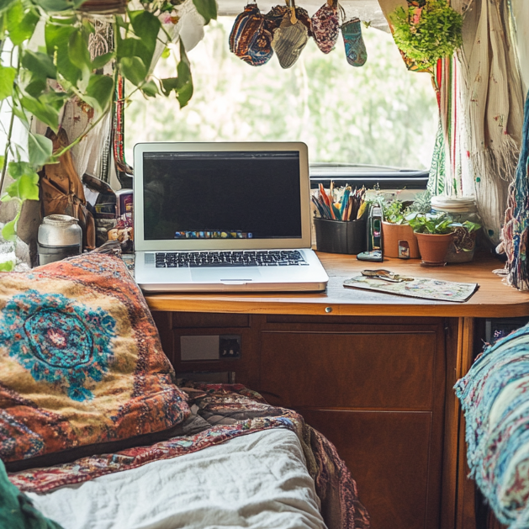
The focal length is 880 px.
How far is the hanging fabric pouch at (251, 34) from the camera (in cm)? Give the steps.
Opposite edges: (253, 2), (253, 65)
Physical size ~ 20.1 cm
Size in pixels = 65 - 2 = 63 px
Depth = focal length * physical size / size in pixels = 880 * 20.1 / 63 = 280.8 cm
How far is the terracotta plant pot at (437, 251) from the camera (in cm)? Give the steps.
Opposite edges: (415, 236), (454, 236)
Physical size ~ 11.3 cm
Size in pixels = 454 - 415 = 39 px
Depth = focal length * physical size / size in pixels = 880 * 11.3 / 39 = 255.0 cm
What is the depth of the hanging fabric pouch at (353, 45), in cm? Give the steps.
Opposite edges: (349, 19), (358, 66)
Physical size ~ 15.5 cm
Size in pixels = sqrt((358 - 349)**2 + (66 - 19)**2) = 48 px
Depth = focal length * physical size / size in pixels = 880 * 15.5 / 48 = 284.2 cm
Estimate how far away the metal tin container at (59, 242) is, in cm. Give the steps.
Opposite edges: (57, 213), (57, 261)
Physical size ~ 13.6 cm
Size in pixels = 261 - 213 = 48 px
Depth = focal length * physical size / size in pixels = 880 * 13.6 / 48 = 249.3 cm
